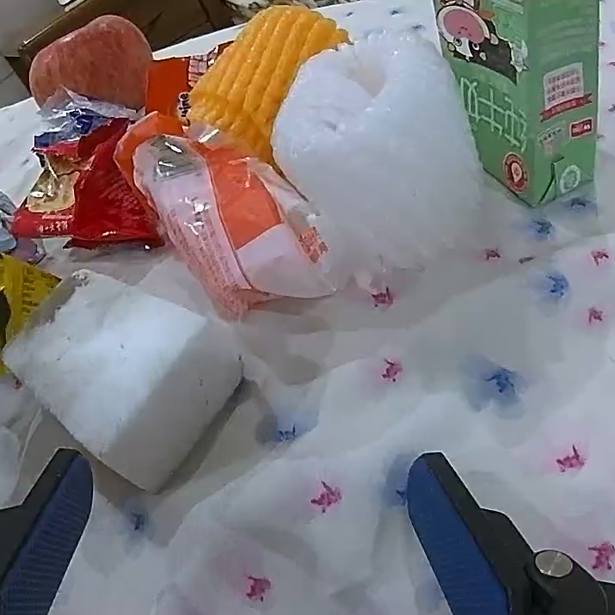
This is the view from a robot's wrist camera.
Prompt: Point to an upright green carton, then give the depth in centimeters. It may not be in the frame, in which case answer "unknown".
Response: 527,64, 12 cm

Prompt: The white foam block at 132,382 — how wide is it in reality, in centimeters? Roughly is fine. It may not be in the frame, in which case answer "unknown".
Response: approximately 5 cm

